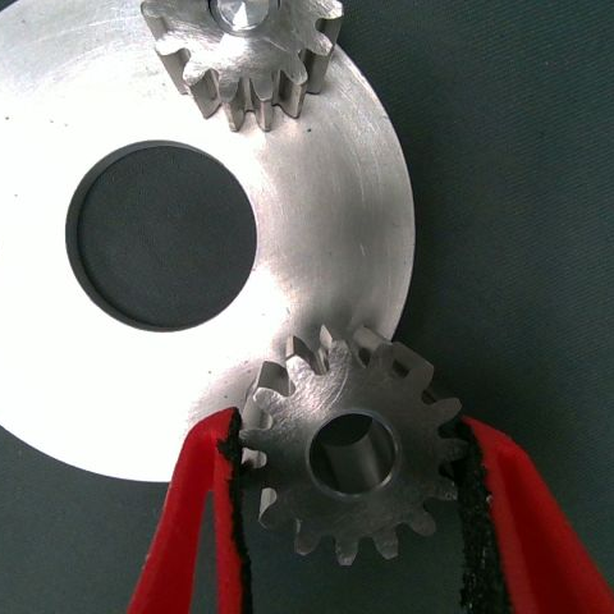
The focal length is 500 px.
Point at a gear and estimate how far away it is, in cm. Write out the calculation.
Location: (243, 56)
Opposite edges: (164, 65), (328, 65)
Size in the image = 328 - 164 = 164 px
Actual size: about 3.5 cm
Distance from the camera = focal length * actual size / size in the image = 500 * 3.5 / 164 = 10.7 cm
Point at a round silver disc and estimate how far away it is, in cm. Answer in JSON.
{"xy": [62, 86], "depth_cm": 12.6}
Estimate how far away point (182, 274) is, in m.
0.139
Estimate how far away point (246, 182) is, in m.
0.133
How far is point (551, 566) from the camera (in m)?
0.066
